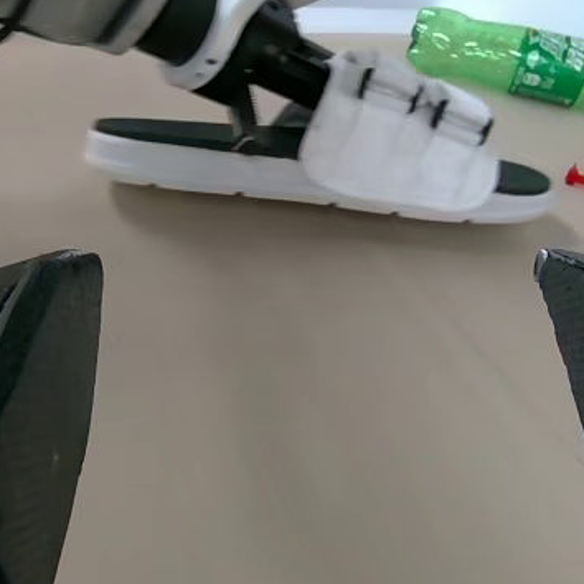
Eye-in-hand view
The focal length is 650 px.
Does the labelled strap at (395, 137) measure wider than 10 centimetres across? no
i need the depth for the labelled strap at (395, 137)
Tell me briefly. 31.2 centimetres, roughly.
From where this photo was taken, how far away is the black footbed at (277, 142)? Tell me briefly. 32.2 centimetres from the camera.
